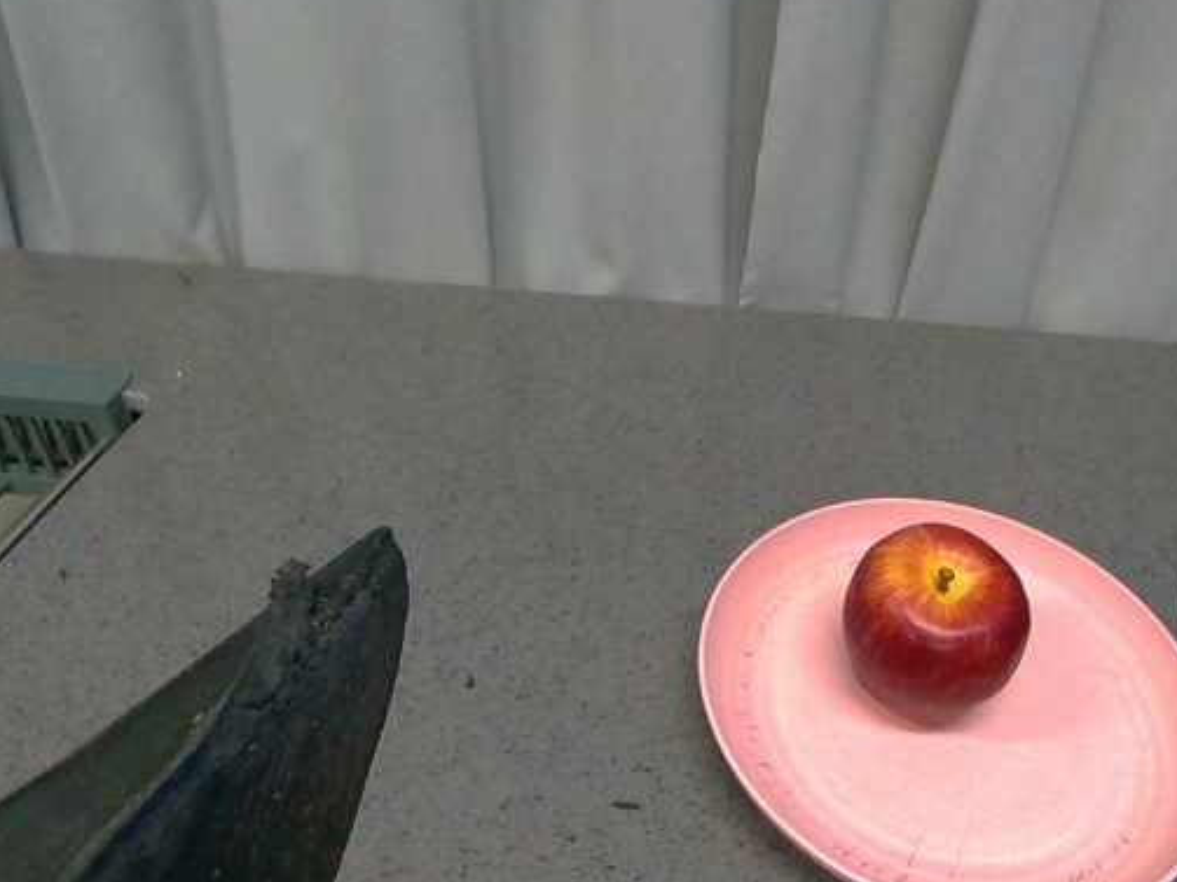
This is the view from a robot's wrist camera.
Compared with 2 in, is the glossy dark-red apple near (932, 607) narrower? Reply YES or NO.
NO

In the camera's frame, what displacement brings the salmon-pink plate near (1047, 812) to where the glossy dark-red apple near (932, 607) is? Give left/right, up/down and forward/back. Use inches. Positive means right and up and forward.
-1.8, 3.3, 0.2

